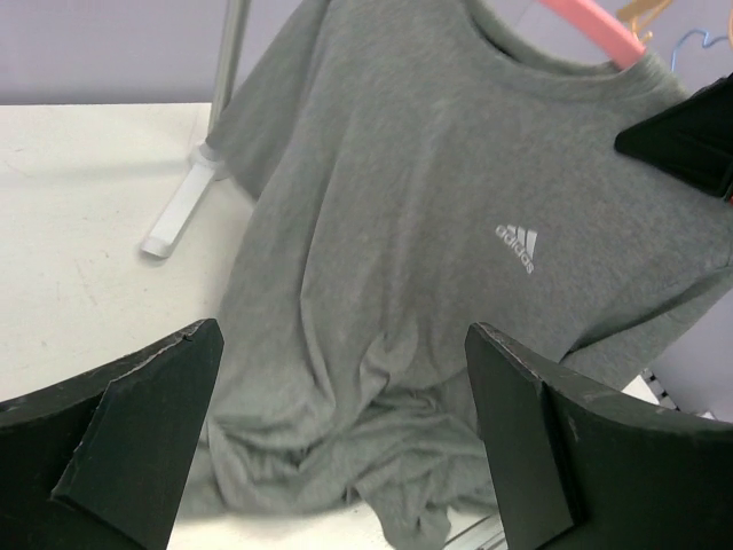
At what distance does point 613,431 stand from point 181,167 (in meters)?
0.661

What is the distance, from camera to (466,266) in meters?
0.408

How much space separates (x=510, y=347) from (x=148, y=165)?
2.043 feet

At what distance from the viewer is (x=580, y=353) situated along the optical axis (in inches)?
14.43

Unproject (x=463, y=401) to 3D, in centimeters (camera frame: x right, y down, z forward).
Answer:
(11.4, 13.2, 48.3)

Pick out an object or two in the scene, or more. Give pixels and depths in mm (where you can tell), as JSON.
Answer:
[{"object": "shirt", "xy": [435, 229], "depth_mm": 411}, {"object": "pink hanger", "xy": [596, 25]}]

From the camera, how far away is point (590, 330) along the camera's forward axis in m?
0.356

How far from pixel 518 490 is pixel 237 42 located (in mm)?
522

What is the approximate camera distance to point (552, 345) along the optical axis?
14.74 inches

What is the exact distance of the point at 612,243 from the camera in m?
0.322

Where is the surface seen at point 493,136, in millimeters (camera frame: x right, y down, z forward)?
(106, -112, 352)

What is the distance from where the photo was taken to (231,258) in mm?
586

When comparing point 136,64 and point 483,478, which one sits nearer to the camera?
point 483,478

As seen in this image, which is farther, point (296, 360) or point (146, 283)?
point (146, 283)

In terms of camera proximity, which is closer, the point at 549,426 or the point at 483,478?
the point at 549,426

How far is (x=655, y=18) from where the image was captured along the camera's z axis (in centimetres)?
66.9

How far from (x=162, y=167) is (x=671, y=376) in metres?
0.872

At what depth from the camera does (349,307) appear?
466mm
